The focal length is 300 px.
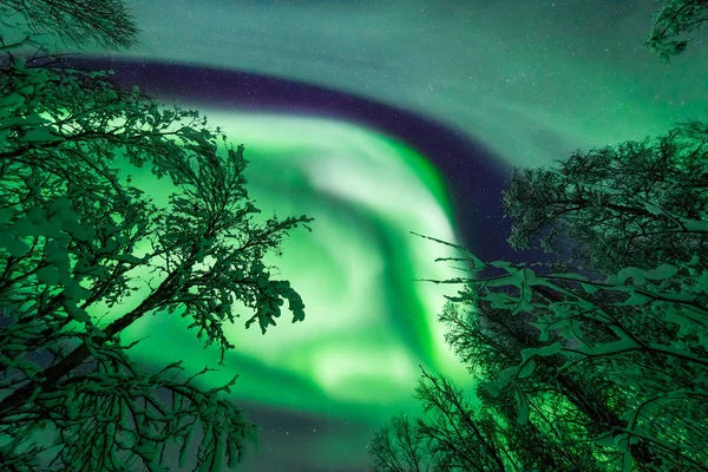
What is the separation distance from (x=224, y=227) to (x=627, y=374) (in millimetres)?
5234

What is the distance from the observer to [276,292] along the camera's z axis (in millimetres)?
3289

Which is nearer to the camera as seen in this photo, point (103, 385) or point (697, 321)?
point (697, 321)

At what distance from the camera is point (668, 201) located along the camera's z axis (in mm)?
5168

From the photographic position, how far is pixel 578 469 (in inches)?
142

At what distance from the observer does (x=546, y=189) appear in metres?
7.81

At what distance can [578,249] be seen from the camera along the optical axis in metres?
8.75

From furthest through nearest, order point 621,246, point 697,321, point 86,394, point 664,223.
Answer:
point 621,246 → point 664,223 → point 86,394 → point 697,321

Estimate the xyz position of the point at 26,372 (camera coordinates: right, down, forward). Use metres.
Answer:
(-2.24, 0.93, 2.08)

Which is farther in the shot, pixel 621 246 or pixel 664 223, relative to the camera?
pixel 621 246

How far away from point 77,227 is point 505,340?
10829mm

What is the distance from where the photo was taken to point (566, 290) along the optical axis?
1.32 m

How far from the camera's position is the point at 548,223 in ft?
27.8

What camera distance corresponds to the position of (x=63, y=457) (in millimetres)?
2324

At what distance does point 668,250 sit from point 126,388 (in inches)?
334

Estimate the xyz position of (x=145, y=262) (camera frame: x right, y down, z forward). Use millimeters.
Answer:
(-1285, 164, 1871)

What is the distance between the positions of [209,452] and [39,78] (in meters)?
2.81

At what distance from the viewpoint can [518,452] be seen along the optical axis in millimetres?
8242

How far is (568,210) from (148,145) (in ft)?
28.2

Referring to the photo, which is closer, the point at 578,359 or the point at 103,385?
the point at 578,359

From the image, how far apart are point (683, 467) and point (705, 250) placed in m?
4.83

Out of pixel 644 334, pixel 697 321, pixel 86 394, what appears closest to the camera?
pixel 697 321

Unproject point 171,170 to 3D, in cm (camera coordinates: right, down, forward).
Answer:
(-247, -89, 411)
